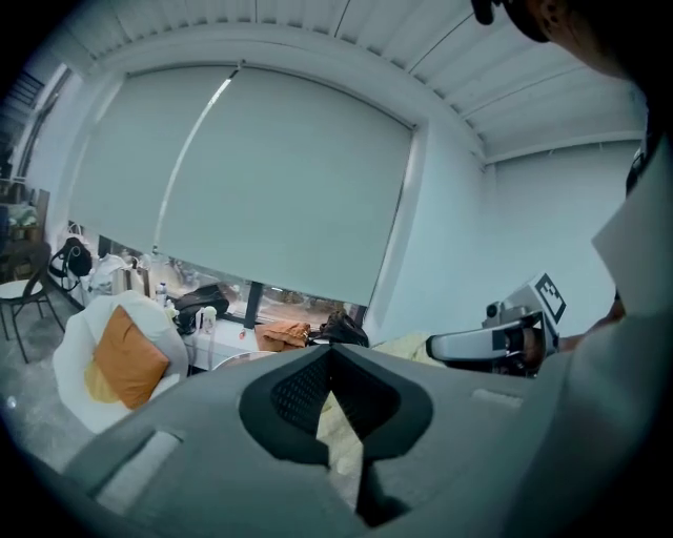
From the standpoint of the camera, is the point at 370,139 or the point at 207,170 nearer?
the point at 207,170

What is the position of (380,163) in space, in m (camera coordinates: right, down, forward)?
(0.394, -0.866, 1.165)

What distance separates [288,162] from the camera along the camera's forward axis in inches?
38.59

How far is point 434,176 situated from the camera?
1090mm

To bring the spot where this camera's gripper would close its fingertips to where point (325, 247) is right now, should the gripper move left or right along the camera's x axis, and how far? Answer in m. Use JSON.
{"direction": "left", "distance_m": 0.063}

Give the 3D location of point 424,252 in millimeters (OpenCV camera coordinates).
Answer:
(710, -108, 1134)

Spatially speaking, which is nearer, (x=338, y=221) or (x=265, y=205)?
(x=265, y=205)

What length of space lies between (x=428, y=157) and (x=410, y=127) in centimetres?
49.8

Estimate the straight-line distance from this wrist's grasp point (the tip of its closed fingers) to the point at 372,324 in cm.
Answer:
121.2

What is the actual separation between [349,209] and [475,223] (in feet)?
4.58

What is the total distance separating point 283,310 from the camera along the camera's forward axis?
4.437 ft

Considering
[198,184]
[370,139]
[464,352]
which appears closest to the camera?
[464,352]

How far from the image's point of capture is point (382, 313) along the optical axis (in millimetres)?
1138

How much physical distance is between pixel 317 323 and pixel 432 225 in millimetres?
1281

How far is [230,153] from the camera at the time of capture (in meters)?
0.86

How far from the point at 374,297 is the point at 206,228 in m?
1.36

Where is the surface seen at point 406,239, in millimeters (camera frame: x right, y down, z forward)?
(542, -204, 1103)

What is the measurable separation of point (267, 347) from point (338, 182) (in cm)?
126.3

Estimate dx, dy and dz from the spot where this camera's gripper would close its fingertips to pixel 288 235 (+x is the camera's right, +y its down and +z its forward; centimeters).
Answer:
(-31.1, -26.4, 94.2)

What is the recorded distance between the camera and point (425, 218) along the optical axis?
1.10 meters

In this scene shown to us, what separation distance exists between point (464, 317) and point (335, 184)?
5.811 ft

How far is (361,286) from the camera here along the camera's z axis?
125.0 cm

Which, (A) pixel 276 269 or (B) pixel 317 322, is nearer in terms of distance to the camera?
(A) pixel 276 269

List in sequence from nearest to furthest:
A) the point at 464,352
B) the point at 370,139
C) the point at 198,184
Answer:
1. the point at 464,352
2. the point at 198,184
3. the point at 370,139

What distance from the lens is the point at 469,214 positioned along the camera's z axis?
1.27 metres

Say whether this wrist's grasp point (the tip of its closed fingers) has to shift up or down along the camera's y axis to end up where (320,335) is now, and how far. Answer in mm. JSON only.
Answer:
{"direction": "down", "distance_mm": 451}

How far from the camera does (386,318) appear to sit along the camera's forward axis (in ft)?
3.64
